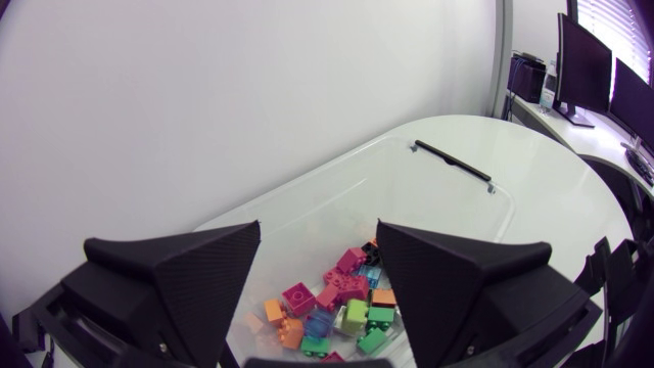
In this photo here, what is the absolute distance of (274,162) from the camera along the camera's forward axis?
49.5 cm

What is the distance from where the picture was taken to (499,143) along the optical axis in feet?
1.819

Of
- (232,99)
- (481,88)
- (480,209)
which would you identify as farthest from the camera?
(481,88)

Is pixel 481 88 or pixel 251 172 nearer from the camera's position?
pixel 251 172

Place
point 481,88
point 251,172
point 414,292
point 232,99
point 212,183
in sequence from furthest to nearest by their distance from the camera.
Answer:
point 481,88
point 251,172
point 212,183
point 232,99
point 414,292

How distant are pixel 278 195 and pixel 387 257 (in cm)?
14.4

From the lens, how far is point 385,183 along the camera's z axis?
1.026 ft

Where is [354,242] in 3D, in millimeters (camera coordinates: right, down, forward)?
(54, 111, 323)

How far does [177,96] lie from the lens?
325 millimetres

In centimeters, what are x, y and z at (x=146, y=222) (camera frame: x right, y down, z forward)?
(-33.8, 11.0, 35.9)

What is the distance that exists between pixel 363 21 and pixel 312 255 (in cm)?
51.2

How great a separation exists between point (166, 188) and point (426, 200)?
0.435 meters

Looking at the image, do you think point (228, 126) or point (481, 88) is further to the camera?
point (481, 88)

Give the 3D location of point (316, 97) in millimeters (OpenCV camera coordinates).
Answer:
(-2, -151, 492)

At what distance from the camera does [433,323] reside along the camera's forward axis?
5.9 centimetres

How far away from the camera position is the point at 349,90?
54.0cm

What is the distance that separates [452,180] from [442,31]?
2.434 feet

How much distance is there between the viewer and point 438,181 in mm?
248

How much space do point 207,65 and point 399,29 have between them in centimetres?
51.3

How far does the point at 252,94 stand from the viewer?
1.338ft

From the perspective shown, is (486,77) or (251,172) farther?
(486,77)

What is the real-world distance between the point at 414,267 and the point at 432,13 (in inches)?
33.33

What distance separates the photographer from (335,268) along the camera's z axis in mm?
308
